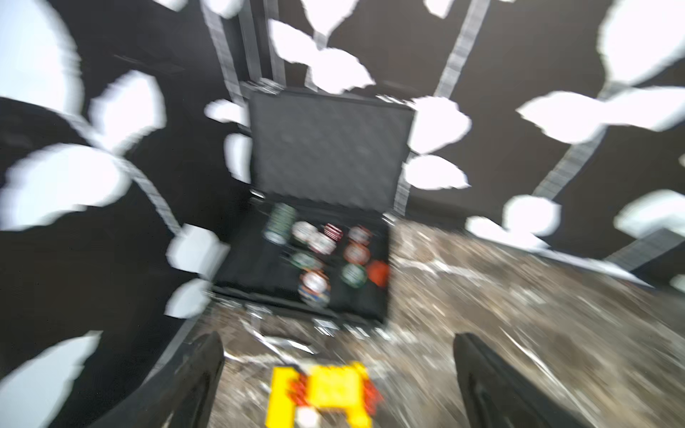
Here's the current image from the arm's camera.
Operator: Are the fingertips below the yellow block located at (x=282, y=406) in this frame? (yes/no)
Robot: No
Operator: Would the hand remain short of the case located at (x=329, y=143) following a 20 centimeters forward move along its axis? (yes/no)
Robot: Yes
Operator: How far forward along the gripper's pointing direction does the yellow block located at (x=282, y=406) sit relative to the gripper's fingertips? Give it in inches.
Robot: About 3.9 inches
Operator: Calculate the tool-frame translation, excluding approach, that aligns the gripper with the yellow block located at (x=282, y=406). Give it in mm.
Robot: Left by 68 millimeters and down by 256 millimeters
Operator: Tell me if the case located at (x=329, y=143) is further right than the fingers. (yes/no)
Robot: No
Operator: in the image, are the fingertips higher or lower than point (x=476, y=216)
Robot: Lower
